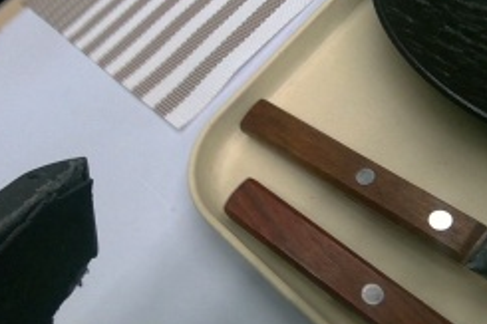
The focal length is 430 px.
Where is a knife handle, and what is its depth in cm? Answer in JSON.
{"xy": [372, 185], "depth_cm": 13.7}
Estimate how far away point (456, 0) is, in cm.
16.3
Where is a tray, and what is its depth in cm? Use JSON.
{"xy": [338, 78], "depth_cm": 18.4}
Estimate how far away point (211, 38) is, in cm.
23.2
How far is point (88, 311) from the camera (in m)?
0.169
